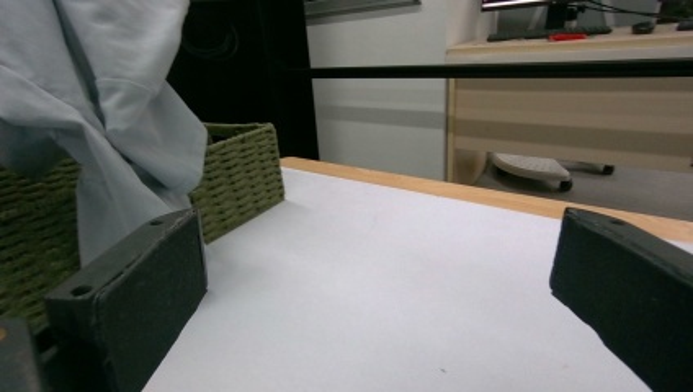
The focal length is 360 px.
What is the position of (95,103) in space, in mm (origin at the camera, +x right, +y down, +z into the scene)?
(-195, -72, 274)

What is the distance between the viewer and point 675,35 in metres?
1.043

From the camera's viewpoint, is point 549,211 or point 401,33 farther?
point 401,33

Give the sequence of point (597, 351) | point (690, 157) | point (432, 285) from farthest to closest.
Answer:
point (690, 157) → point (432, 285) → point (597, 351)

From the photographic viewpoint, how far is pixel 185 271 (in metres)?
0.082

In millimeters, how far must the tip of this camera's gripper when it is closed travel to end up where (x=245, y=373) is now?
223

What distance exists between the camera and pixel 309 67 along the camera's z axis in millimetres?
1588

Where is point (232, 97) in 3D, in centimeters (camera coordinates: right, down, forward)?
(-54.0, -47.1, 169.4)

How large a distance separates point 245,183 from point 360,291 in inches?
9.09

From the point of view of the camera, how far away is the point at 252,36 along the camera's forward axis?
5.297ft

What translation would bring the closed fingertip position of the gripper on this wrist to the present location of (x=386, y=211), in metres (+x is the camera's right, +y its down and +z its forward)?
(0.047, 0.015, 0.375)

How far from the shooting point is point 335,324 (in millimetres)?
310

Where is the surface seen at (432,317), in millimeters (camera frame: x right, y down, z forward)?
(75, 106, 306)

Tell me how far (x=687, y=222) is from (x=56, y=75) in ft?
2.101

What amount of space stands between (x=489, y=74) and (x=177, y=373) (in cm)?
112.2

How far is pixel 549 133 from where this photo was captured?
134.9 cm

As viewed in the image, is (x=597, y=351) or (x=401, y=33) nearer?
(x=597, y=351)

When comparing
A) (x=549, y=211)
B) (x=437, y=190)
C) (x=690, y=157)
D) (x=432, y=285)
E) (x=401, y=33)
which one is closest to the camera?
(x=432, y=285)

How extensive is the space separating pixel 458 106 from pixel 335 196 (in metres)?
1.178

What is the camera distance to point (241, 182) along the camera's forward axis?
0.476 metres

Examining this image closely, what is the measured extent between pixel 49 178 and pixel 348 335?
29.8cm

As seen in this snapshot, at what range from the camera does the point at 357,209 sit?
50.0 cm

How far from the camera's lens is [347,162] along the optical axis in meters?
1.932

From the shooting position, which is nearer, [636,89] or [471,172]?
[636,89]

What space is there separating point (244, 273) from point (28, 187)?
205mm

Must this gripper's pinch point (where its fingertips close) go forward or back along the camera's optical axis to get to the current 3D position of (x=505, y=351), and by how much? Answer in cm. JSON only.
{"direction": "forward", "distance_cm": 15.6}

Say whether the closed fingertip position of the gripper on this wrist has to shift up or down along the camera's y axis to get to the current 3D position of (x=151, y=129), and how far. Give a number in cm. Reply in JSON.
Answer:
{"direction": "up", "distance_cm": 6.4}
